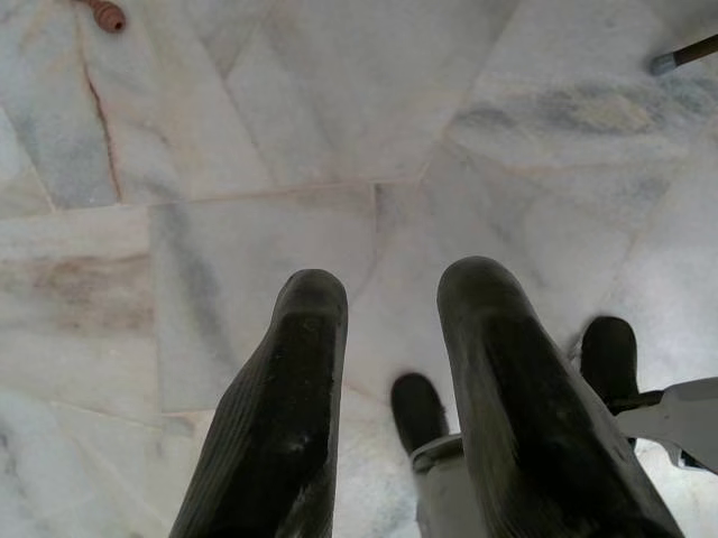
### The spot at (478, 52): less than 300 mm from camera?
No.

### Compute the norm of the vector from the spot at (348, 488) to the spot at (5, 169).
Going straight from the spot at (348, 488) to the spot at (5, 169) covers 695 mm.

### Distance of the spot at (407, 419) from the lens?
Along the camera's viewing axis, the spot at (407, 419) is 608 mm out.

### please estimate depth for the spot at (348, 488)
The spot at (348, 488) appears at a camera distance of 632 mm.

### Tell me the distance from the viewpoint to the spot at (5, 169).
Seen from the camera, the spot at (5, 169) lies at a depth of 683 mm.

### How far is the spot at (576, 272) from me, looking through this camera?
The z-distance from the camera to the spot at (576, 272) is 630 mm.

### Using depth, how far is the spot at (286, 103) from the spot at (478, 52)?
The vector from the spot at (286, 103) to the spot at (478, 52) has a length of 287 mm.

